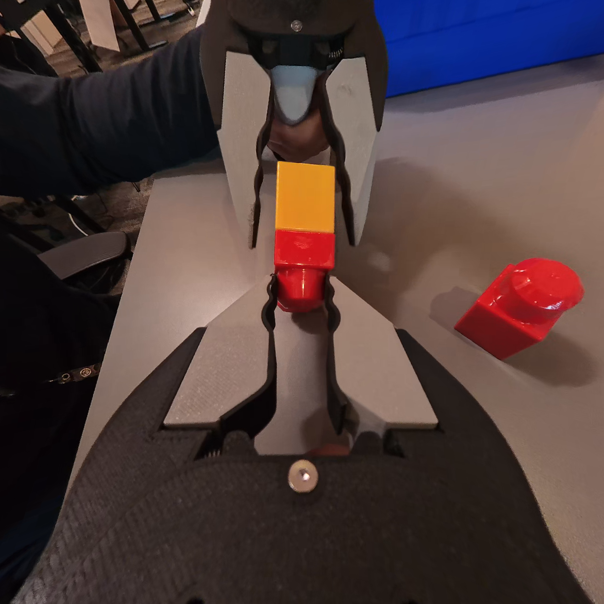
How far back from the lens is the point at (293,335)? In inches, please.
Roughly 7.2 inches from the viewpoint.
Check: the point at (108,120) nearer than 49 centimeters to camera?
yep
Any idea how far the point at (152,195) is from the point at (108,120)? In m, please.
Somewhere around 0.075 meters.
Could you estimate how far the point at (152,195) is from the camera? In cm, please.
29.6 centimeters or so.
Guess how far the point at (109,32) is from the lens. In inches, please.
It's 107.8 inches away.
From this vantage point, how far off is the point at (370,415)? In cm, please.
Roughly 6.5 centimeters from the viewpoint.
